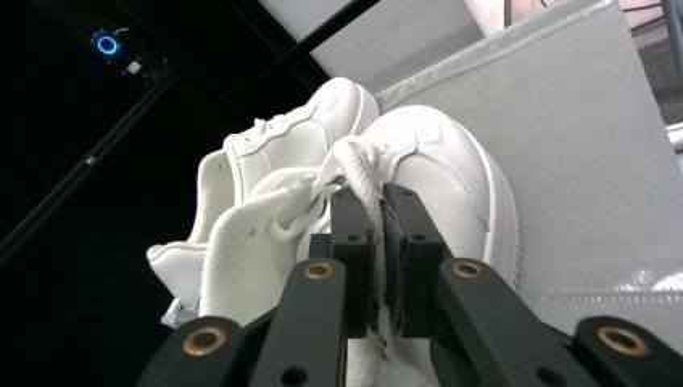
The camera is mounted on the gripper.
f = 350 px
Operator: Can you see whether the point at (645, 104) or the point at (340, 245) is farther from the camera? Answer in a sentence.
Robot: That's the point at (645, 104).
Operator: Measure the point at (305, 318) to the point at (645, 104), straight line. Tell me briefly.
Robot: Around 21.1 centimeters.
Operator: what is distance of the point at (305, 318) to the camera
Tell me briefly.
Robot: Looks like 6.2 centimeters.
Operator: How far away from the viewer does the point at (567, 234) sit? Answer in a sentence.
Robot: It's roughly 16.3 centimeters from the lens.
Operator: If I'm looking through this camera, how far away is the point at (247, 86)? Answer in a sentence.
Robot: The depth is 138.4 centimeters.
Operator: Need depth of the point at (144, 312) from the camera. Tell me briefly.
Robot: About 110.3 centimeters.
Operator: How much distance separates the camera from the point at (535, 210)? Tell me briefly.
Robot: 18.3 centimeters, roughly.
Operator: Roughly how far is the point at (567, 234) from the point at (247, 86) in the actual scene? Tell me briefly.
Robot: approx 138.3 centimeters
